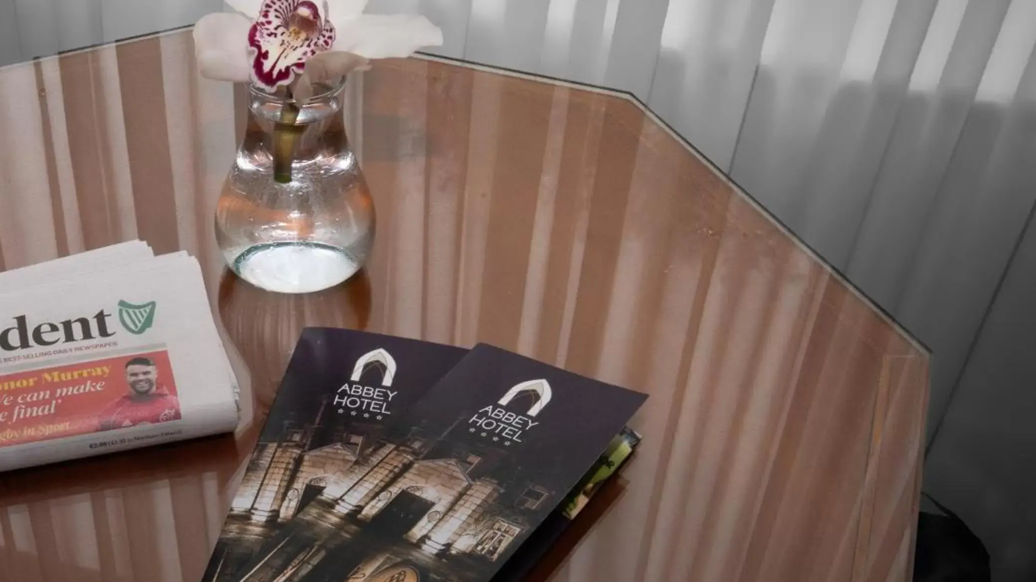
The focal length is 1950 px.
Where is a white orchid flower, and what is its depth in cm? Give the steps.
Location: (300, 3)
Opposite edges: (201, 18), (437, 27)
Size in the image = sqrt((437 - 201)^2 + (27 - 18)^2) = 236 px
Actual size: about 11.6 cm
Depth = focal length * actual size / size in the image = 1950 * 11.6 / 236 = 95.8 cm
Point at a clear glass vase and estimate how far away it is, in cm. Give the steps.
Location: (295, 197)
Opposite edges: (292, 292), (297, 106)
Size in the image = sqrt((297 - 292)^2 + (292 - 106)^2) = 186 px
Actual size: about 9.3 cm
Depth = focal length * actual size / size in the image = 1950 * 9.3 / 186 = 97.5 cm
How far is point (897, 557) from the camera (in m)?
0.864
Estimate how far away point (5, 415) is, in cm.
91.0
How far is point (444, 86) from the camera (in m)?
1.165
